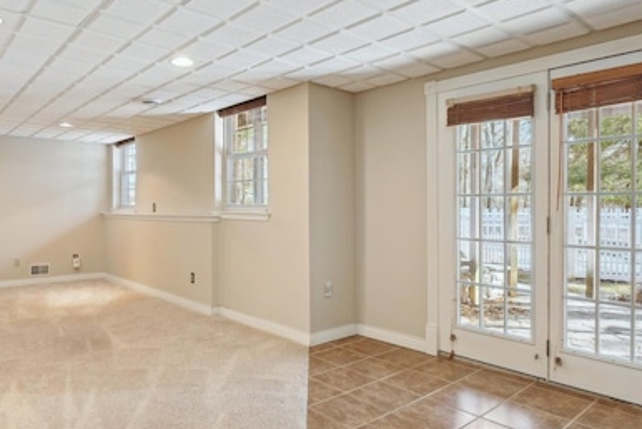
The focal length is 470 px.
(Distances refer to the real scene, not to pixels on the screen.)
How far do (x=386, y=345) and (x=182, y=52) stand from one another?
3002mm

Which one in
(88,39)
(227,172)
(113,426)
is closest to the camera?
(113,426)

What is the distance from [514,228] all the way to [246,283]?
256cm

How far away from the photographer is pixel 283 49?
335 cm

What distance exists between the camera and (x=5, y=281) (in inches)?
257

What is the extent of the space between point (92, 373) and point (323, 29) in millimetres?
2865

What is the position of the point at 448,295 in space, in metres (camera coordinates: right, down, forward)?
(1.00, 0.66, 3.96)

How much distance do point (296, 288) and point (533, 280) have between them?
6.20ft

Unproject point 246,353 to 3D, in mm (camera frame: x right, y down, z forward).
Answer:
(-638, 1166, 3841)

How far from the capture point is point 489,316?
3.78 metres

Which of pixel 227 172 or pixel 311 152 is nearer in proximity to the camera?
pixel 311 152

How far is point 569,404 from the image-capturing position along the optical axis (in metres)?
3.11

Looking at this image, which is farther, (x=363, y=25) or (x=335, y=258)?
(x=335, y=258)

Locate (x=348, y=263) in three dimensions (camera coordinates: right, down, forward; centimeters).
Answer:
(23, 47, 455)

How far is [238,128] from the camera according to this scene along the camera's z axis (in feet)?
17.5

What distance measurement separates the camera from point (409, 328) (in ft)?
13.8

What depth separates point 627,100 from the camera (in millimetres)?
3157

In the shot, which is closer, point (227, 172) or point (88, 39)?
point (88, 39)

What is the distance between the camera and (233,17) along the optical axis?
2.76m

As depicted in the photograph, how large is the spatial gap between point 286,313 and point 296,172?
1328 mm

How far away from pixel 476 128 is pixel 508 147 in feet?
0.96

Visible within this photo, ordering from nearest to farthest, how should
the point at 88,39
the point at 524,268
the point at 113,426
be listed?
1. the point at 113,426
2. the point at 88,39
3. the point at 524,268

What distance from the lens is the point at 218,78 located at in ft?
13.2
